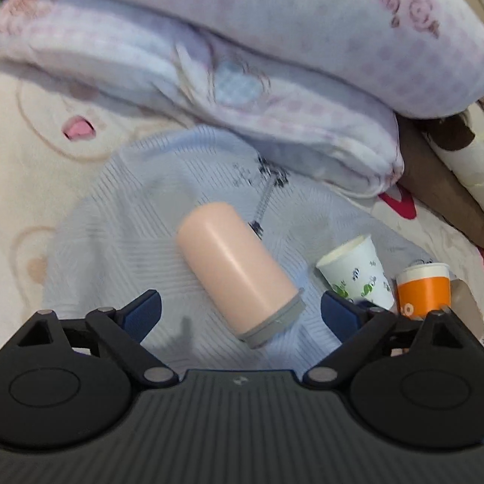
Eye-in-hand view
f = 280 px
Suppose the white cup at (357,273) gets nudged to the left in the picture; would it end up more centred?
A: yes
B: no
A
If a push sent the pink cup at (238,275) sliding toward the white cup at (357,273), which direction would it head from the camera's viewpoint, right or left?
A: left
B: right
B
